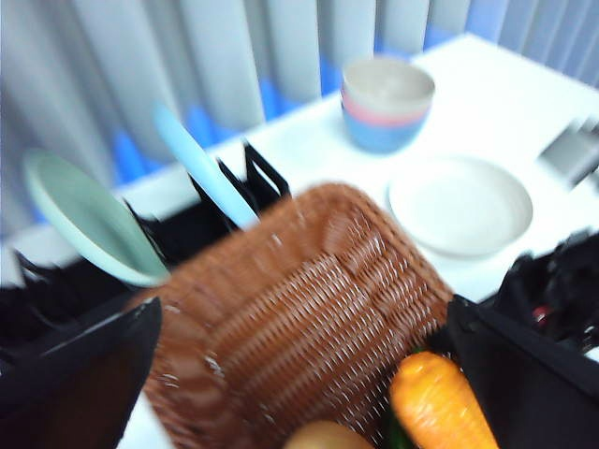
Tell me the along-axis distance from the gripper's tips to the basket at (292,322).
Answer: ~9.2 in.
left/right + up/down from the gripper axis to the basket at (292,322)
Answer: 0.5 in left / 6.2 in down.
